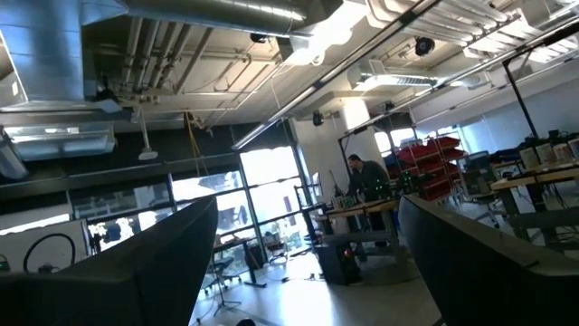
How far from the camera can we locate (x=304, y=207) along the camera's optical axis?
489.0 cm

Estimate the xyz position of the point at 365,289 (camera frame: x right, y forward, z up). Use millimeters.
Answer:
(741, 2834, -1221)

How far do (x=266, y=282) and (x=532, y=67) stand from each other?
4788 millimetres

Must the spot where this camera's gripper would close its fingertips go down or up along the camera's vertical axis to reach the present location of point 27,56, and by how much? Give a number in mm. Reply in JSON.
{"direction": "up", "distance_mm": 820}

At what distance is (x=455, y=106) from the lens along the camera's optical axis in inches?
183.81

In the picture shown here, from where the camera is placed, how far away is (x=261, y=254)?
4.58m

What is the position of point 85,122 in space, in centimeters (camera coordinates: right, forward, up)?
(-233.5, 334.9, 46.5)

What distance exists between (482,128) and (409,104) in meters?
1.16

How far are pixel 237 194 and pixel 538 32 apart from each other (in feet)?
15.21

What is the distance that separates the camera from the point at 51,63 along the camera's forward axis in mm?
2317

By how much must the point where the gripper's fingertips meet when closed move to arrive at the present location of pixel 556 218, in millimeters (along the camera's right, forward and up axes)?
(1344, 1359, -262)

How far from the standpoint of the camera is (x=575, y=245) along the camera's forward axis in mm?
1905

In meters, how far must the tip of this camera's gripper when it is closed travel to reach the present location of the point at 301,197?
4.85

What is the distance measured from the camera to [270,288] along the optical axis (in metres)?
3.59

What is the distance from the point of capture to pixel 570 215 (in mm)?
1432

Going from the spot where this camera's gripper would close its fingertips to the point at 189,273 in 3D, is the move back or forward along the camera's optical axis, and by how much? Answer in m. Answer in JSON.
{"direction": "back", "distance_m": 0.034}

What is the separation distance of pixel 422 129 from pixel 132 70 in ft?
14.18

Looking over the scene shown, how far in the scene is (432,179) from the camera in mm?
3796

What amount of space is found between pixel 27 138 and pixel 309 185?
3.76m

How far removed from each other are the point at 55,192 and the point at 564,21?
22.148 feet

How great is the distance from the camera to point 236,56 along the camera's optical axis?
11.234 ft

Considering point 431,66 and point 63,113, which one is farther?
point 431,66

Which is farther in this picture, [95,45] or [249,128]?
[249,128]

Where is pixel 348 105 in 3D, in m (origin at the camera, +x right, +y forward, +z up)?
(1.055, 5.153, 1.010)

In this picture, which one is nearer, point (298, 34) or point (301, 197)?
point (298, 34)
